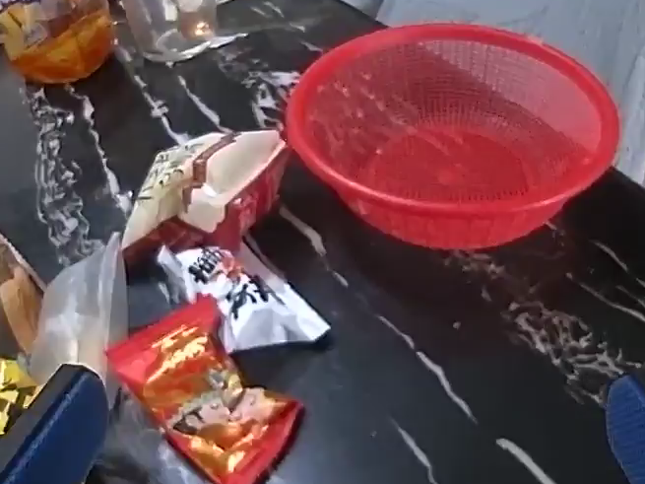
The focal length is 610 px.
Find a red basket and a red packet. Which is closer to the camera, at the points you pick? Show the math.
Red basket: at (455, 136), depth ≈ 39.0 cm
Red packet: at (225, 425), depth ≈ 23.4 cm
Comparison: 23.4 < 39.0
Closer to the camera: red packet
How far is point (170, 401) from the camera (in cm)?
23.0
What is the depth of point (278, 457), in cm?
24.1
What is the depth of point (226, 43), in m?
0.504
